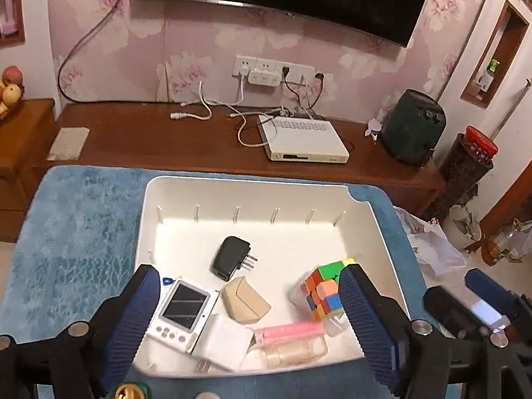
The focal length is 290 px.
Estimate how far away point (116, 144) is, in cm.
93.2
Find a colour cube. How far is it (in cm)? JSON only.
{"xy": [323, 286], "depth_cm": 30.2}
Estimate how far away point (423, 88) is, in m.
1.216
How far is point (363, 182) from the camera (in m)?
1.059
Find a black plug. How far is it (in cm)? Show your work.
Position in the image: (229, 257)
Endpoints: (224, 280), (244, 240)
Size in the image = √((244 - 224)² + (280 - 240)²) = 45 px
Real size ≈ 6.0 cm
Depth = focal length · real size / size in the image = 290 · 6.0 / 45 = 38.7 cm
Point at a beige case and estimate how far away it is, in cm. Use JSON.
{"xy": [244, 299], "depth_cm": 33.9}
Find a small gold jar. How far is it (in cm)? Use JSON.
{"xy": [130, 397], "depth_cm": 22.2}
